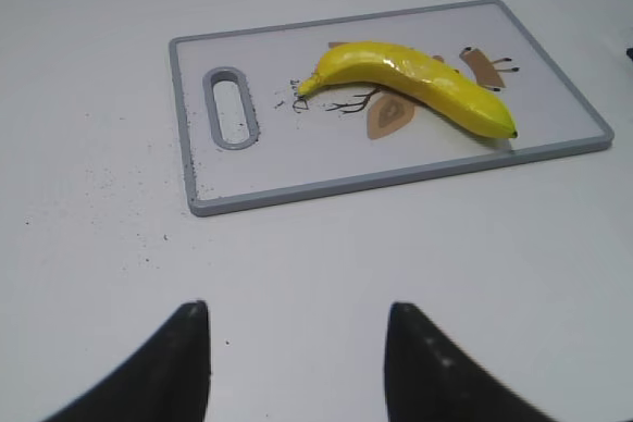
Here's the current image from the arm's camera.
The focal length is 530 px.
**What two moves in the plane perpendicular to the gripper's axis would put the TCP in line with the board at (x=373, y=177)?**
Go 6.5 centimetres right and 6.0 centimetres down.

